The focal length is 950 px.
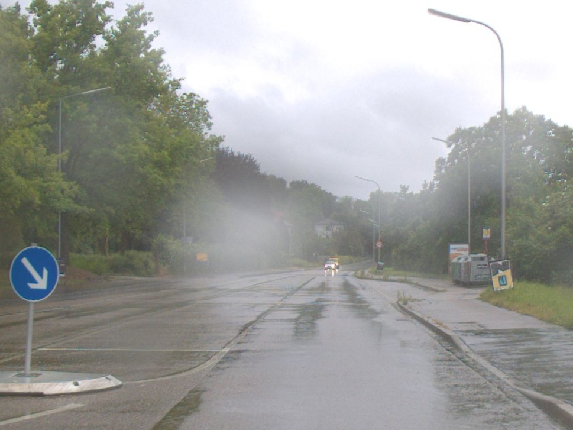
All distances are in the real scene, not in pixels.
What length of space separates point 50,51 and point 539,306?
36.1 meters

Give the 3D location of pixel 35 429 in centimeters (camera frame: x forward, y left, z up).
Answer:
(827, 214, -175)

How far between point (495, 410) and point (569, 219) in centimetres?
3689

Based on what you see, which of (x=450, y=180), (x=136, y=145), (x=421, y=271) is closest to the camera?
(x=136, y=145)

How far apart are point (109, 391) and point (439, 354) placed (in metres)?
5.85

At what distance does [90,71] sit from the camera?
51.4 m

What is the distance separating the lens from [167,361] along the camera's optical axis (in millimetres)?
10930

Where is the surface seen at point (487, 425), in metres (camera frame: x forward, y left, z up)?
(8.40, -1.80, -1.80)

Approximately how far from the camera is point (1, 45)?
30.3m

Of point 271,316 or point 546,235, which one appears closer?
point 271,316

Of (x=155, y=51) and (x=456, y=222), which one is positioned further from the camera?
(x=456, y=222)

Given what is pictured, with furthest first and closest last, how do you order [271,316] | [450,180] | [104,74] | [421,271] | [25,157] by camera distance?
[421,271] → [450,180] → [104,74] → [25,157] → [271,316]

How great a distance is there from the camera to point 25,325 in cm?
1960

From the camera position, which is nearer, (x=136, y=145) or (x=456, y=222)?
(x=136, y=145)

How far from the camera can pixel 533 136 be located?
70.5 meters

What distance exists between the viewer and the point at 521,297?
81.8 ft

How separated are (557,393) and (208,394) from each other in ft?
12.6

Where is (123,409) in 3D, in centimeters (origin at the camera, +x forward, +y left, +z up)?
(1054, 178, -203)

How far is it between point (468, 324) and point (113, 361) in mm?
7918

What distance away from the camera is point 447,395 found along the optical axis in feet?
32.9

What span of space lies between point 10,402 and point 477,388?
5127 millimetres

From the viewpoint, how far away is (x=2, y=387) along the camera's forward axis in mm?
10282

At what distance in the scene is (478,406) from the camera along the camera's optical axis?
9430mm
